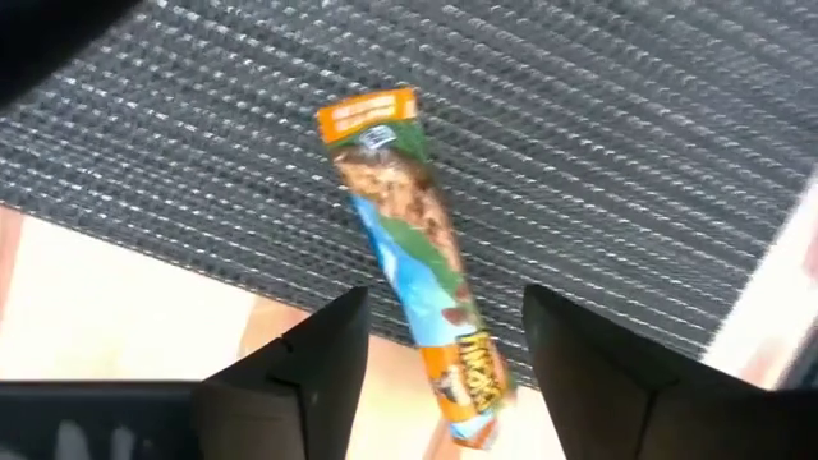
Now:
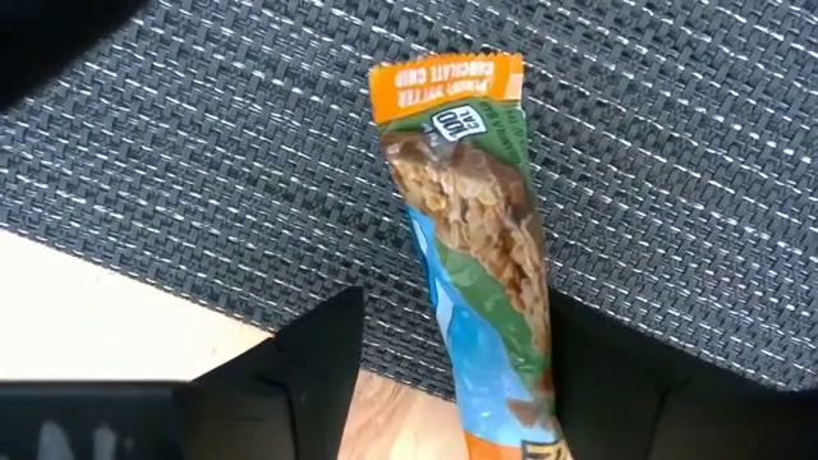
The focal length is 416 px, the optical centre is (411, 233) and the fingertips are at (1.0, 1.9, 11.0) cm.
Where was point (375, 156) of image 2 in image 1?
[326, 160]
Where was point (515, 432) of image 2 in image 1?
[451, 332]
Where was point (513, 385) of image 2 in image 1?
[443, 300]
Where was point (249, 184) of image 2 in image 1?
[237, 182]
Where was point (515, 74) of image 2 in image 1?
[409, 102]
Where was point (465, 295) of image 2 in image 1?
[402, 247]
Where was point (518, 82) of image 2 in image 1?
[411, 106]
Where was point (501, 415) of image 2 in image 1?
[439, 324]
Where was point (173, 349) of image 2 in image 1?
[181, 312]
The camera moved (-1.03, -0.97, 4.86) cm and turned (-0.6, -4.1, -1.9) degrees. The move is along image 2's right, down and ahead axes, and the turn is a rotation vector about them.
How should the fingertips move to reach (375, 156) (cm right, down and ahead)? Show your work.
Same point in image 1: (326, 160)
Lens distortion: small
Without the rotation = (326, 160) rotated by (0.6, 4.1, 1.9) degrees = (359, 154)
Parallax in x = 359 - 375 = -16 px
Pixels from centre = 359 - 411 = -52 px
Depth = (focal length * move right - pixels from centre * move ahead) / parallax = (416 * (-1.03) - (-52) * 4.86) / (-16) = (-428.48 - (-252.72)) / (-16) = -175.76 / (-16) = 11.0 cm
Right of the camera = (x - centre x) * depth / focal length = (375 - 411) * 11.0 / 416 = -1.0 cm
Down from the camera = (y - centre y) * depth / focal length = (156 - 233) * 11.0 / 416 = -2.0 cm
Offset = (right, down, depth) - fingertips = (-1.0, -2.0, 11.0) - (1.0, 1.9, 11.0) = (-2.0, -3.9, 0.0) cm
Between the fingers? no
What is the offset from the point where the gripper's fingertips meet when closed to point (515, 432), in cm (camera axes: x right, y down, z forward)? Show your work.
Same point in image 1: (451, 332)
Lens distortion: small
Without the rotation = (451, 332) rotated by (0.6, 4.1, 1.9) degrees = (478, 330)
Parallax in y = 330 - 432 = -102 px
Pixels from centre = 330 - 233 = 97 px
Depth = (focal length * move down - pixels from centre * move ahead) / parallax = (416 * (-0.97) - 97 * 4.86) / (-102) = (-403.52 - 471.42) / (-102) = -874.94 / (-102) = 8.6 cm
Right of the camera = (x - centre x) * depth / focal length = (515 - 411) * 8.6 / 416 = 2.1 cm
Down from the camera = (y - centre y) * depth / focal length = (432 - 233) * 8.6 / 416 = 4.1 cm
Offset = (right, down, depth) - fingertips = (2.1, 4.1, 8.6) - (1.0, 1.9, 11.0) = (1.1, 2.2, -2.4) cm
Between the fingers? maybe
